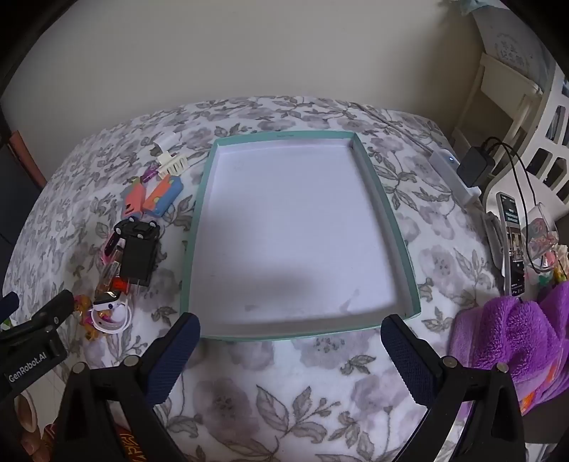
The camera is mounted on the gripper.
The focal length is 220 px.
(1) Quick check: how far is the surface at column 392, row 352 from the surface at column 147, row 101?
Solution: Close to 31.0 in.
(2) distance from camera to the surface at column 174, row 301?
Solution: 8.6 in from the camera.
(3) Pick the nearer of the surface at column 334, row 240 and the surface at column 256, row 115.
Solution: The surface at column 334, row 240, I think.
